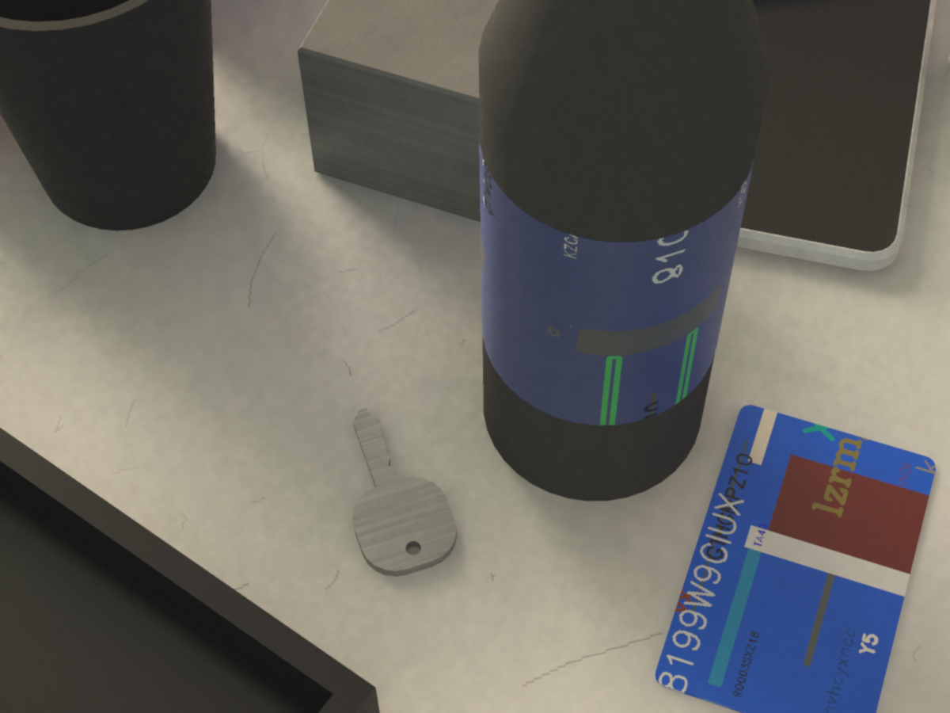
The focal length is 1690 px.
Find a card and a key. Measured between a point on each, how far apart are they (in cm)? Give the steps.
Card: at (798, 570), depth ≈ 43.6 cm
Key: at (398, 512), depth ≈ 44.4 cm
Difference in the image plane ≈ 10.4 cm
Depth difference = 44.4 - 43.6 = 0.8 cm
Total distance = √(difference in the image plane² + depth difference²) = √(10.4² + 0.8²) = 10.4 cm
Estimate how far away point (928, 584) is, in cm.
43.5
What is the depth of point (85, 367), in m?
0.47
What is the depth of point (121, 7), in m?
0.42
